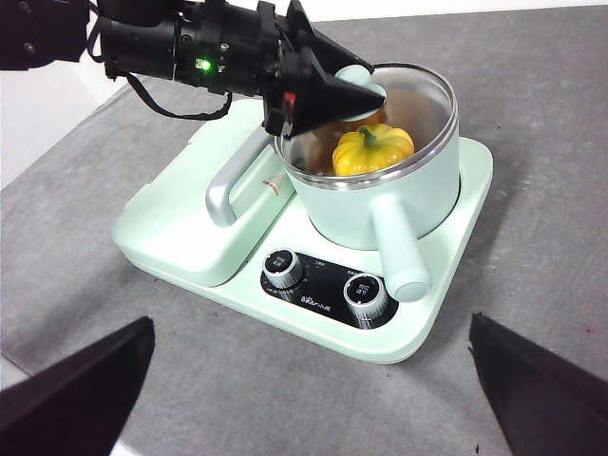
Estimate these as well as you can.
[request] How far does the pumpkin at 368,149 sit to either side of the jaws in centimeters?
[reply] right 5.2cm
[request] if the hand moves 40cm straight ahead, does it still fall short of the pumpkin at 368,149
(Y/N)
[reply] N
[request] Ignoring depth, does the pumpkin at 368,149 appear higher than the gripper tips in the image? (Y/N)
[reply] Y
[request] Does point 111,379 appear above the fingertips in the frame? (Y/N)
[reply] N
